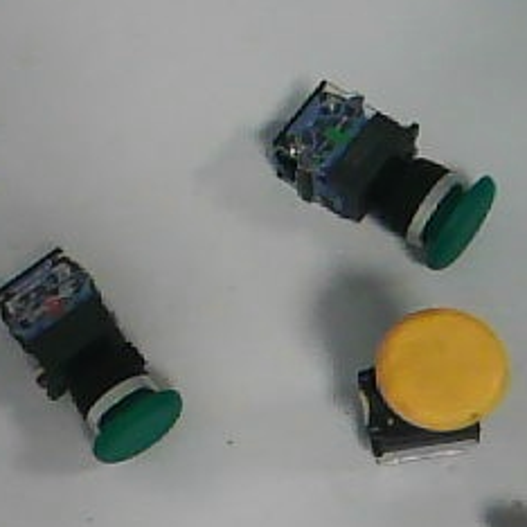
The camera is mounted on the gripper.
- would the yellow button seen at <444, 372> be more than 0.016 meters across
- Yes.
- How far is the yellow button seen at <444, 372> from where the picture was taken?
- Roughly 33.2 centimeters.
